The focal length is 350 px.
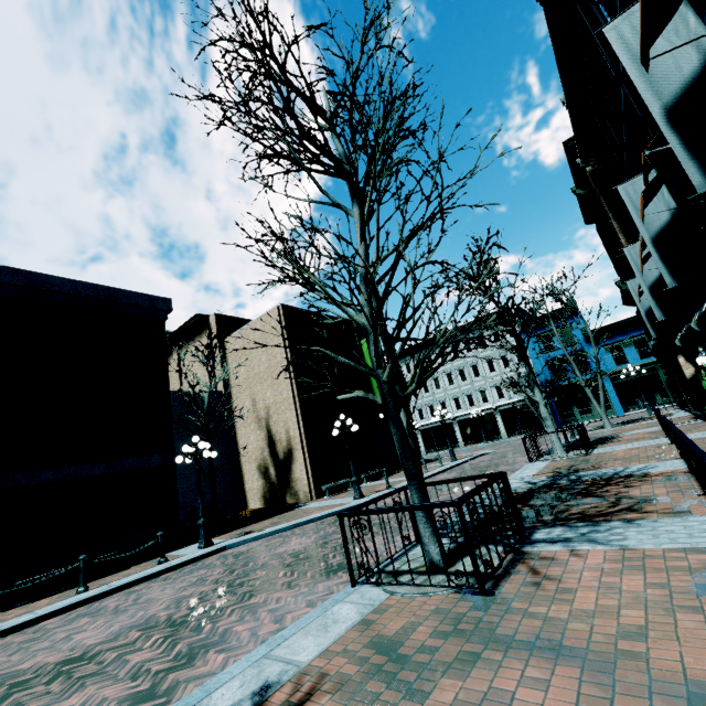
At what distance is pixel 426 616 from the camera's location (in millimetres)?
3934

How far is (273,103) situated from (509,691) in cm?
797

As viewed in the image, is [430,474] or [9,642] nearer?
[9,642]

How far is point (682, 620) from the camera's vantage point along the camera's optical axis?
291 centimetres

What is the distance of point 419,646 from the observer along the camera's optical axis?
3.38 metres

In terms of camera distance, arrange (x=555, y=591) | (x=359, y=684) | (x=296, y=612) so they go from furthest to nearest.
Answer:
(x=296, y=612), (x=555, y=591), (x=359, y=684)

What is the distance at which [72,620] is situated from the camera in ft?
24.2

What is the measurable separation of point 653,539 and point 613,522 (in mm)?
987

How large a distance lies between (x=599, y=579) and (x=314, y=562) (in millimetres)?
5484

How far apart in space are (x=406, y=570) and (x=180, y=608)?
4420 millimetres

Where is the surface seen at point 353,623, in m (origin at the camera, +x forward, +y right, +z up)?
(4.08, 0.01, -3.13)

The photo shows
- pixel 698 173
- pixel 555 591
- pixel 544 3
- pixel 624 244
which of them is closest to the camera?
pixel 555 591

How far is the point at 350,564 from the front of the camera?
5242mm

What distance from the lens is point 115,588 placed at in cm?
887

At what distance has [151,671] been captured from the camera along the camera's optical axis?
14.3 ft

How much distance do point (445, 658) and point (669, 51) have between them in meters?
7.08

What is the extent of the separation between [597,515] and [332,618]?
4728 mm

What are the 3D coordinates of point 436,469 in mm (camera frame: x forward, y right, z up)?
(20641, 4870, -6805)

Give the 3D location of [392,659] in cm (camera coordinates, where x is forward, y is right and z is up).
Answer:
(329, 36, -285)

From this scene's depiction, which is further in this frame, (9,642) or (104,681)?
(9,642)

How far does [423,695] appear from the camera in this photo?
2730 millimetres

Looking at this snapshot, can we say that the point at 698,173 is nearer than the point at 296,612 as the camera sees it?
Yes

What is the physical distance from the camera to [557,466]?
39.5 ft
